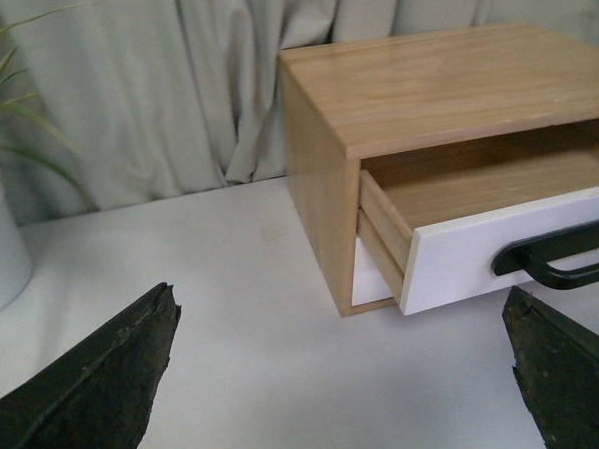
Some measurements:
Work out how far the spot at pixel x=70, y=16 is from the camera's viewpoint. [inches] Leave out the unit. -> 16.8
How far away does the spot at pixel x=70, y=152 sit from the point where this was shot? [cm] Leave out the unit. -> 52.3
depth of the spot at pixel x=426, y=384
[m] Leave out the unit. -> 0.366
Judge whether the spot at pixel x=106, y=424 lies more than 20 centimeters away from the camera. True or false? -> false
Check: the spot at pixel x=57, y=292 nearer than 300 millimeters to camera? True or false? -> false
